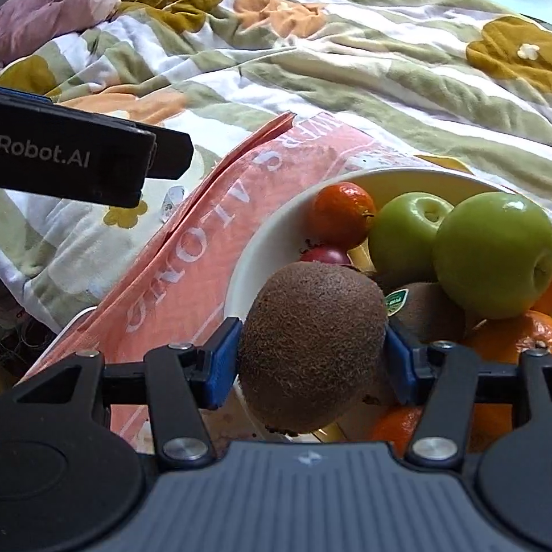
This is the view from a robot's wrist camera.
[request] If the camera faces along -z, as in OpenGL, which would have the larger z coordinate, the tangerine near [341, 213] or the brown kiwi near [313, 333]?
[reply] the brown kiwi
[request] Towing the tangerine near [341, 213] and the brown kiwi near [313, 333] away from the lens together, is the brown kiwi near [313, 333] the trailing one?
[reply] yes
